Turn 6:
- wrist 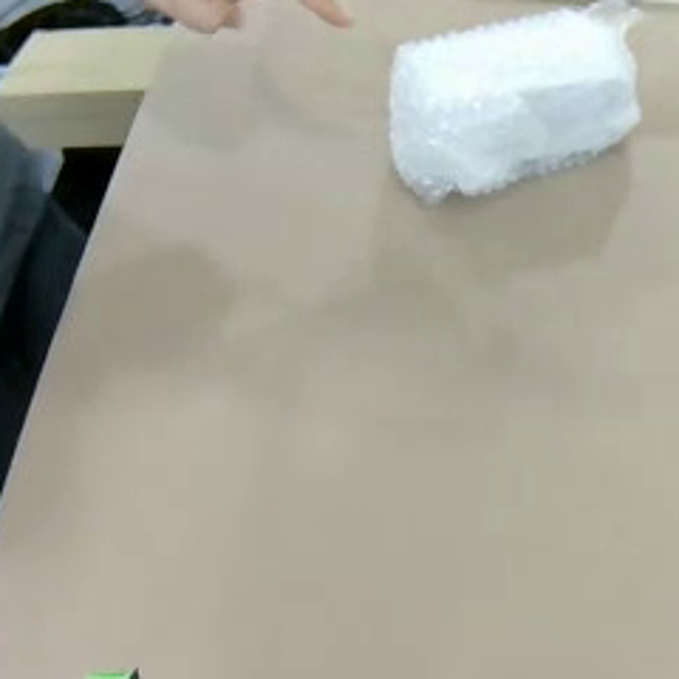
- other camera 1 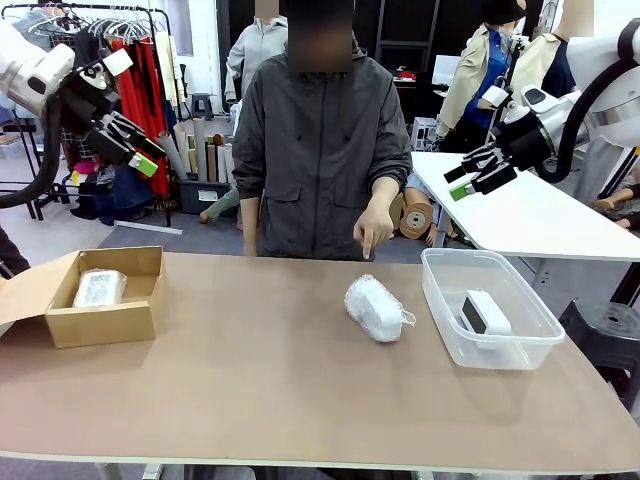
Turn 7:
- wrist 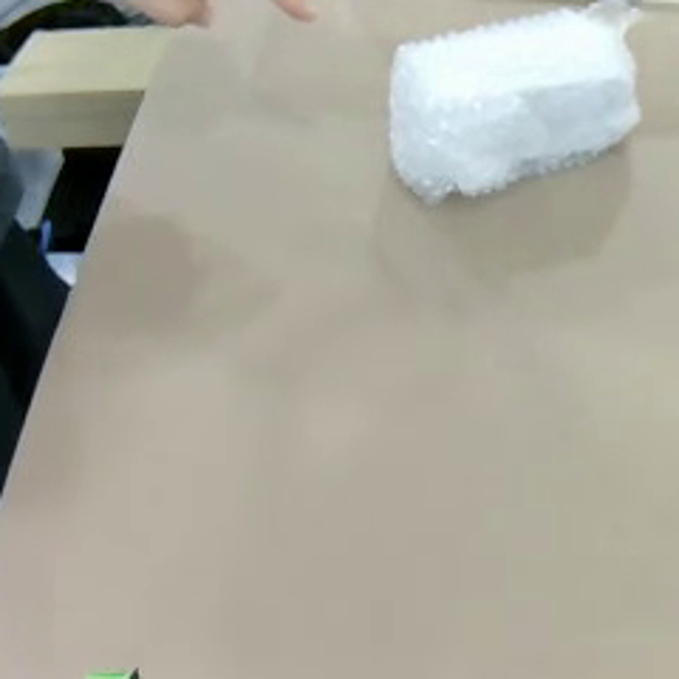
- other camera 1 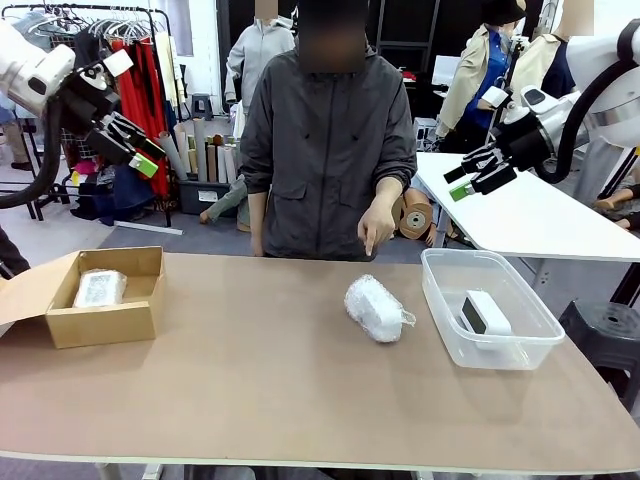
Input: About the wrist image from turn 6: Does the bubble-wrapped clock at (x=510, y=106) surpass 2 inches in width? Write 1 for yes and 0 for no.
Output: 1
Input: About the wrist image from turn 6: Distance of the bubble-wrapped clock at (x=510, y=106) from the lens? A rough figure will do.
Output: Roughly 23 inches from the viewpoint.
